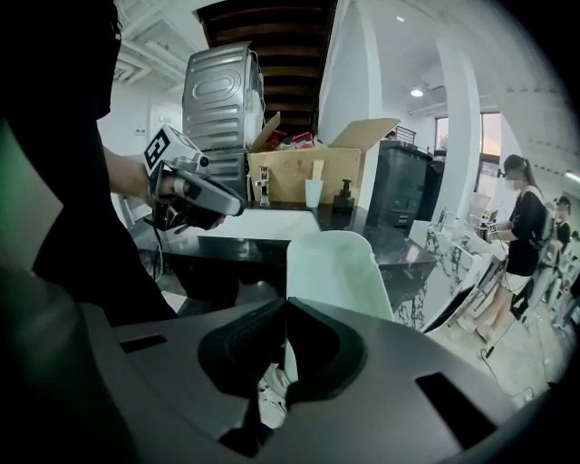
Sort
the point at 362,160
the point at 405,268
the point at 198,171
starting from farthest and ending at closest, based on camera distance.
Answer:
the point at 362,160 → the point at 405,268 → the point at 198,171

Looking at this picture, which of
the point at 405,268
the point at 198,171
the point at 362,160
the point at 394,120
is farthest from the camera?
the point at 362,160

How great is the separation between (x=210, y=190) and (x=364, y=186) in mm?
945

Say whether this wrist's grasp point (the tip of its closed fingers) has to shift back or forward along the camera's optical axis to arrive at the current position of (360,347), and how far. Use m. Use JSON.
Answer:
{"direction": "back", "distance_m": 0.065}

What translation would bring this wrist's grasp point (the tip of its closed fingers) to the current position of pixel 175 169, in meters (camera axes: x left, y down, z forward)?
(0.161, -0.144, 0.050)

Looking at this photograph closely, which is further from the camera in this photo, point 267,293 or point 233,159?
point 233,159

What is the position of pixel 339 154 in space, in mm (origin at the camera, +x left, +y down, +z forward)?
(-220, -339, 546)

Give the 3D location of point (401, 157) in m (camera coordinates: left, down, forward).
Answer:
(-0.855, -0.566, 0.810)

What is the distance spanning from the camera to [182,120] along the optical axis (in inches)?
25.59

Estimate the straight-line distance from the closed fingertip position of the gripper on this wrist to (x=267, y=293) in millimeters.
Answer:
186

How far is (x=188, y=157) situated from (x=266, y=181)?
16.46 inches

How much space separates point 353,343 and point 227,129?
1.057 meters

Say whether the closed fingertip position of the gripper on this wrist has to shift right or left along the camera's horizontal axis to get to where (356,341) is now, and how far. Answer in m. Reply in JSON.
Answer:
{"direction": "right", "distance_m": 0.036}

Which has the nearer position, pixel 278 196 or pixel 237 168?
pixel 278 196

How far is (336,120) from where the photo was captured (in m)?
1.180

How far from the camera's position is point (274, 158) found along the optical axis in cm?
58.5

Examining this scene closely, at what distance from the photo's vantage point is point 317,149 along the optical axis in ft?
1.780

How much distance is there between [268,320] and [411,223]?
4.878 ft

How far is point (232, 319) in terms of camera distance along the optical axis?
0.064 metres

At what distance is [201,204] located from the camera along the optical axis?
16.6 cm

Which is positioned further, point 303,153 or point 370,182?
point 370,182

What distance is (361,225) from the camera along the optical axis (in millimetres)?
436

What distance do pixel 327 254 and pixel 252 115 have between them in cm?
104.3

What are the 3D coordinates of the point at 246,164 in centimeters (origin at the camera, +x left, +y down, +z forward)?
(28.9, -44.4, 84.6)

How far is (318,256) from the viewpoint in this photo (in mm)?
132

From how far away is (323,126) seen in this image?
5.697ft

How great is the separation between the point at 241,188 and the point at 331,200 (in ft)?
1.966
